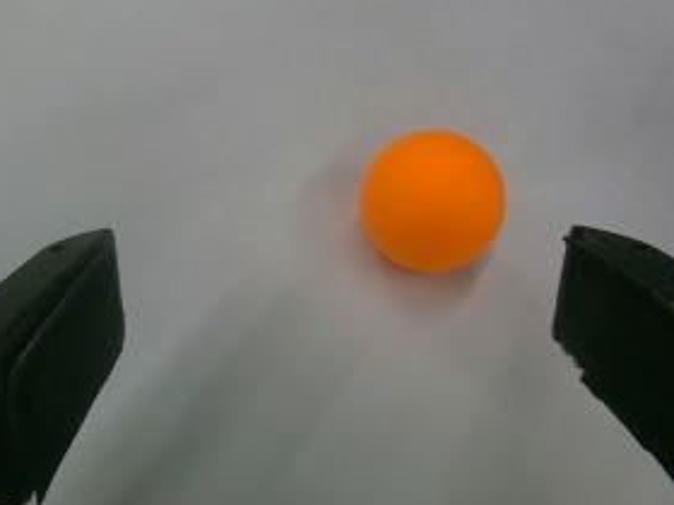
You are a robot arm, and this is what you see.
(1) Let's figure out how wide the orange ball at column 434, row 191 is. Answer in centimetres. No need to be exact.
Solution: 4 cm.
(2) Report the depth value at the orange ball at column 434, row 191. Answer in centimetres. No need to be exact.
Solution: 13 cm.
